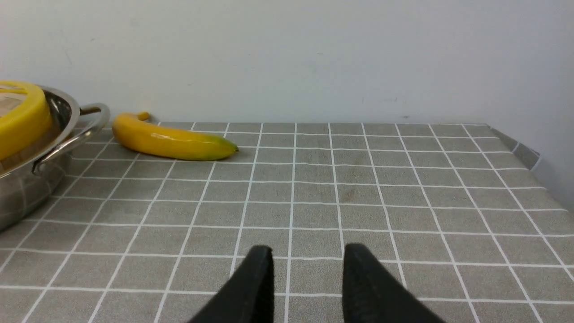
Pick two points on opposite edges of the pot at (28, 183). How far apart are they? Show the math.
Actual span: about 14.2 cm
Edge pixels: (20, 219), (75, 101)
Span in pixels = sqrt((75 - 20)^2 + (219 - 101)^2) = 130 px
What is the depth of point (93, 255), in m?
0.363
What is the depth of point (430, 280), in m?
0.339
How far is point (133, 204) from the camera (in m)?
0.427
